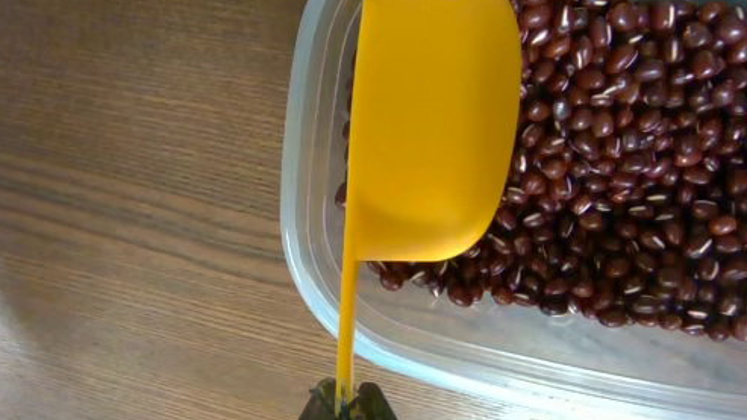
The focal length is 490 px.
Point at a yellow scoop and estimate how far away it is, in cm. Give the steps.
Pixel: (438, 56)
Edges: (347, 181), (500, 194)
Size in the image = √((500 − 347)² + (194 − 181)²) = 154 px
True size ≈ 3.1 cm
Distance from the camera = focal length × true size / size in the image = 490 × 3.1 / 154 = 9.9 cm
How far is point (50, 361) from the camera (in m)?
0.25
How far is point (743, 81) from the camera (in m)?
0.13
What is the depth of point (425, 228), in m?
0.10
